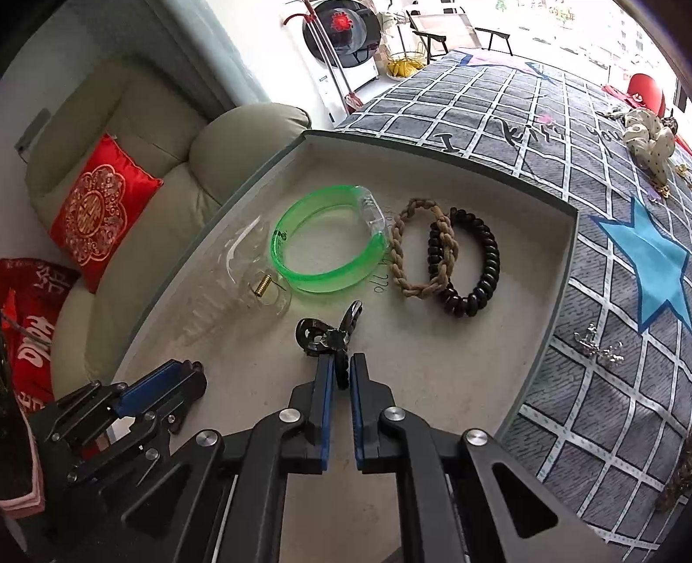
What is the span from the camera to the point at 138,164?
2.038 feet

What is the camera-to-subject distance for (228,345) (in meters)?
0.16

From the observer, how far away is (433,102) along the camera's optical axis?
0.776 feet

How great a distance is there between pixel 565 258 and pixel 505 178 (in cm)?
5.5

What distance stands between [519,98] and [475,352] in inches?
11.96

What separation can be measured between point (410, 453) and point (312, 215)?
0.16 m

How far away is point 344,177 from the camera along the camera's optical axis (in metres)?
0.19

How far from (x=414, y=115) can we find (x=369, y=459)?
0.28 metres

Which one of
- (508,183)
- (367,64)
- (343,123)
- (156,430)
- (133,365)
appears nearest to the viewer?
(156,430)

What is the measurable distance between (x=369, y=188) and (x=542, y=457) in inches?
7.60

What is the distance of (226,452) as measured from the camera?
61 millimetres

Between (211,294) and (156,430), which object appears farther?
(211,294)

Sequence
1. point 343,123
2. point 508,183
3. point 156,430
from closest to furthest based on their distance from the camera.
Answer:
point 156,430 → point 508,183 → point 343,123

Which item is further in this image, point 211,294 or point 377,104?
point 377,104

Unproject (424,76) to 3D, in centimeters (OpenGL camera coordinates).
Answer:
(11.1, 28.6, -28.2)

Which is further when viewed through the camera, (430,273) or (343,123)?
(343,123)

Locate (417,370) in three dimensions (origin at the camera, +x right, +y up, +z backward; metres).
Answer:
(0.034, -0.042, -0.120)

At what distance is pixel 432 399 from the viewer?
112 mm

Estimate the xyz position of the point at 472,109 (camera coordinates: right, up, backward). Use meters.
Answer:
(0.130, 0.178, -0.214)

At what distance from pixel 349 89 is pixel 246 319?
123.0 centimetres

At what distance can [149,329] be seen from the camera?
0.16 metres

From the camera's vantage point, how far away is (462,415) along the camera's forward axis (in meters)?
0.10

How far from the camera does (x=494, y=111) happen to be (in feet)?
0.68
